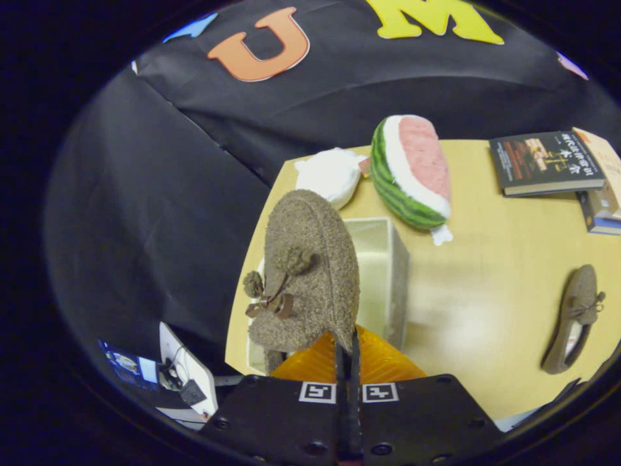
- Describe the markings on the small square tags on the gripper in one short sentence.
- They have black-and-white blocky patterns like fiducial markers.
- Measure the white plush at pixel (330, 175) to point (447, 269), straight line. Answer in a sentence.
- Measured in 3D, the distance from the white plush at pixel (330, 175) to point (447, 269) is 32.4 cm.
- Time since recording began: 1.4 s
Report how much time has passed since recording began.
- 1.4 s
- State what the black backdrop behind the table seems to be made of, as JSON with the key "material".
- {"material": "fabric"}
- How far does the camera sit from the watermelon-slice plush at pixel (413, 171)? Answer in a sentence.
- The watermelon-slice plush at pixel (413, 171) is at a depth of 29.6 cm.
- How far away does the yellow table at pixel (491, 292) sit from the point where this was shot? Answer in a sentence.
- The yellow table at pixel (491, 292) sits 23.7 cm from the camera.
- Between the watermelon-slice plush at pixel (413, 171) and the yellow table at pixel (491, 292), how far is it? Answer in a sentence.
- Measured point to point, the yellow table at pixel (491, 292) and the watermelon-slice plush at pixel (413, 171) are 27.6 cm apart.
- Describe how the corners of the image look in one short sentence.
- The corners are dark, as the wide-angle view fades to black there.
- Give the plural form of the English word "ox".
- Oxen
